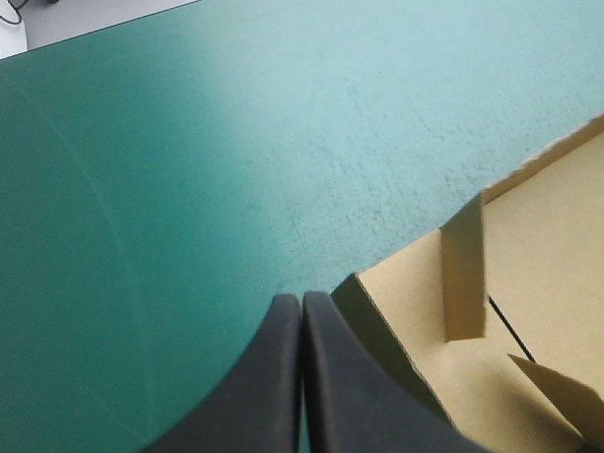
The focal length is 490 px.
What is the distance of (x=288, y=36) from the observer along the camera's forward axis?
1.734ft

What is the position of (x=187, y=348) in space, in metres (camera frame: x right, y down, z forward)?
(-0.091, 0.097, 0.396)

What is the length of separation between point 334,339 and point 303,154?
382 mm

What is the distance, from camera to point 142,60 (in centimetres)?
53.0

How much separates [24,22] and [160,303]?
1981 millimetres

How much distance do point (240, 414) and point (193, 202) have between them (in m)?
0.395

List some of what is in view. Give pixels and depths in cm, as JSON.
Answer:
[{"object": "bare teal-green cover", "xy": [182, 186], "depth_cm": 46.0}]

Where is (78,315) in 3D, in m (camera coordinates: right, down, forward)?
(-0.188, 0.075, 0.415)

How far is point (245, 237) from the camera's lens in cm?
43.2

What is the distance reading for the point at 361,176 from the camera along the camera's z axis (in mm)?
450

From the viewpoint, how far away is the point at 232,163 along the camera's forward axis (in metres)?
0.466

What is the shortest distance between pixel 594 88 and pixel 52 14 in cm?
201.9

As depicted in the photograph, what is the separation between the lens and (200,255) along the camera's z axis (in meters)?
0.429

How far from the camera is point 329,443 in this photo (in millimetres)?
64

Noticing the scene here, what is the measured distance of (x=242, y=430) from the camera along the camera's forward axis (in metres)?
0.066
